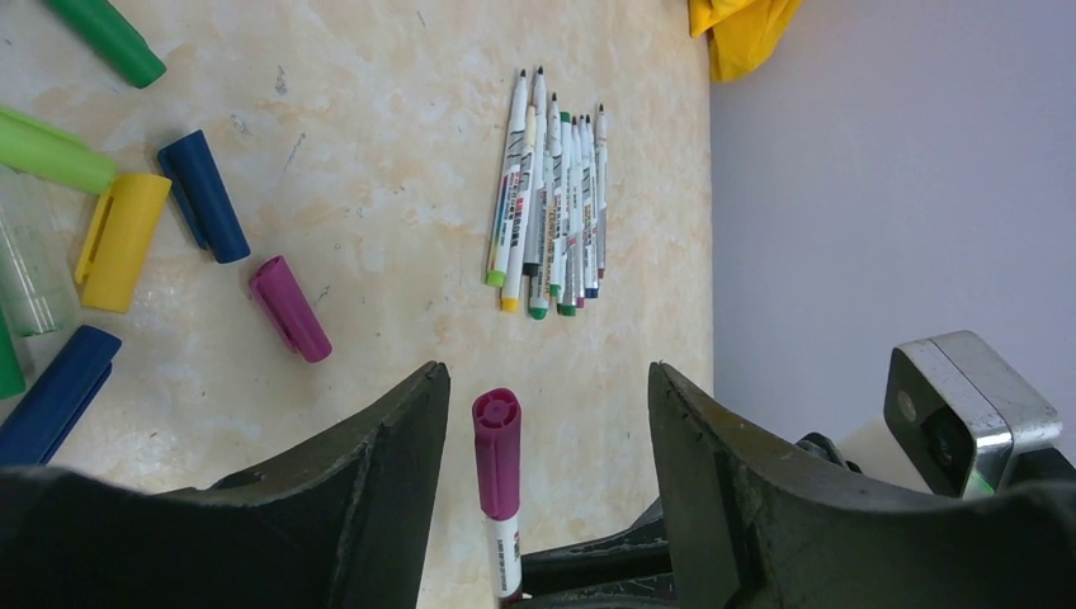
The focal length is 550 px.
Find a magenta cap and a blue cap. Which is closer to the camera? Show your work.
Magenta cap: pixel (274, 286), depth ~ 19.4 cm
Blue cap: pixel (184, 157), depth ~ 16.8 cm
Compare the depths: 16.8 < 19.4
Closer: blue cap
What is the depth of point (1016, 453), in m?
0.14
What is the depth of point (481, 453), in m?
0.14
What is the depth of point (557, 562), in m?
0.19
